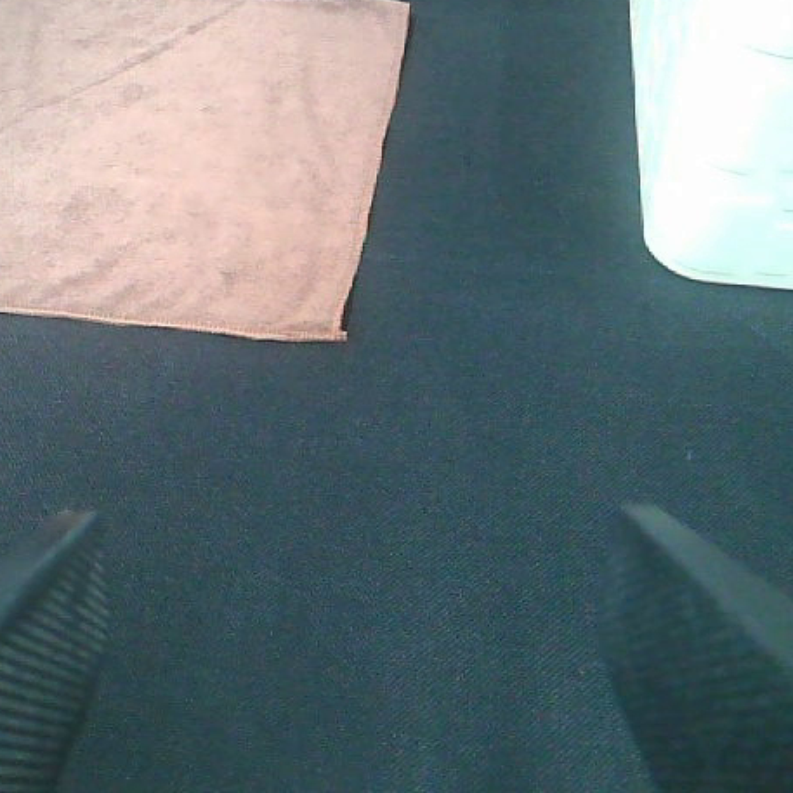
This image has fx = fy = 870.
Operator: wrist camera vertical offset from the gripper axis to the white bin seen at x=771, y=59
(A) down 54 mm (B) up 54 mm
Robot: (B)
Operator: how far ahead of the gripper tips is the white bin along its axis
(A) 72 mm (B) 141 mm (C) 275 mm
Robot: (C)
Operator: Relative to where the hand is now, is the white bin left or right?
(A) left (B) right
Robot: (B)
